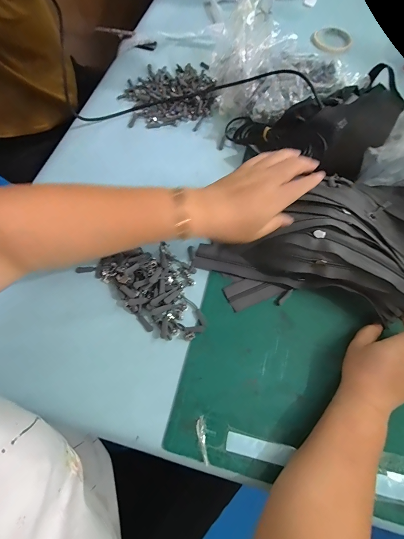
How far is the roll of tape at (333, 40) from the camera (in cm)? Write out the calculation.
Endpoints: (310, 38), (351, 41)
Real span ≈ 9.9 cm
Span in pixels = √((351 - 310)² + (41 - 38)²) = 41 px
Focal length ≈ 270 px
Depth = focal length × real span / span in pixels = 270 × 9.9 / 41 = 65.2 cm
